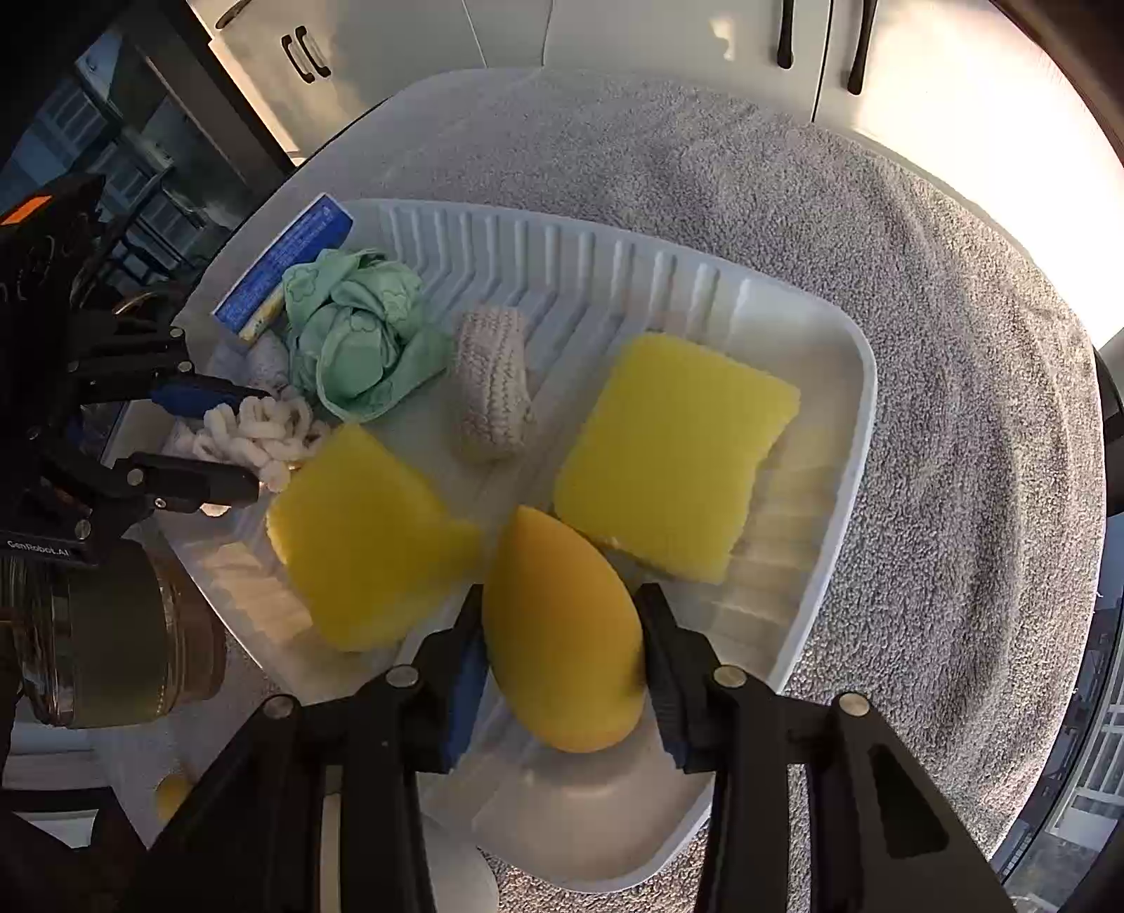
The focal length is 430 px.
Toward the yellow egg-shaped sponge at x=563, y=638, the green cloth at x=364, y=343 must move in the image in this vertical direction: down.
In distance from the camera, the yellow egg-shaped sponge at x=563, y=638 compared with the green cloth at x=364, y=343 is closer.
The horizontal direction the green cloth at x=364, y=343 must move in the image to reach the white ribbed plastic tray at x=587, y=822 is right.
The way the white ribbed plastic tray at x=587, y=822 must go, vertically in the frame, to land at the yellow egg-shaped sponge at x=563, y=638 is up.
